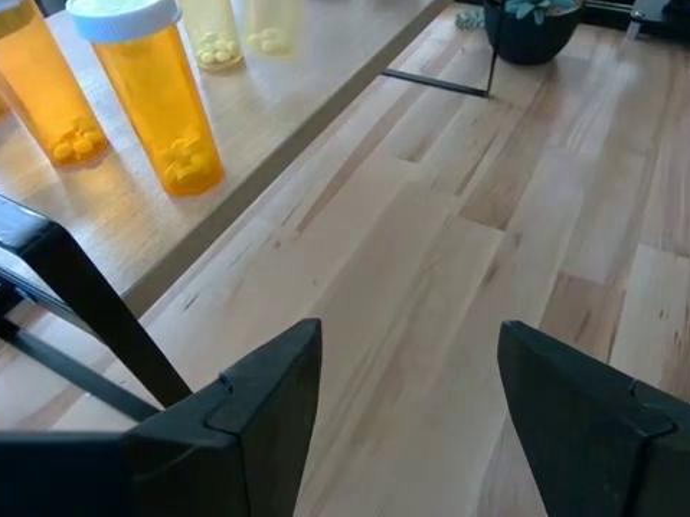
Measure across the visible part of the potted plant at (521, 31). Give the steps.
Actual size ≈ 8.7 cm
Edges: (486, 31), (574, 31)
Apparent size = 574 - 486 = 88 px
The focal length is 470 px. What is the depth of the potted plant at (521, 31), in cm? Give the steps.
Distance = focal length * actual size / apparent size = 470 * 8.7 / 88 = 46.5 cm
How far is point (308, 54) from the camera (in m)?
0.23
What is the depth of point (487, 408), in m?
0.26
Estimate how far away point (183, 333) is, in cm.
30.1
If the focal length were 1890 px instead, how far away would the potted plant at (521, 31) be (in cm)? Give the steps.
Distance = focal length * actual size / apparent size = 1890 * 8.7 / 88 = 186.9 cm
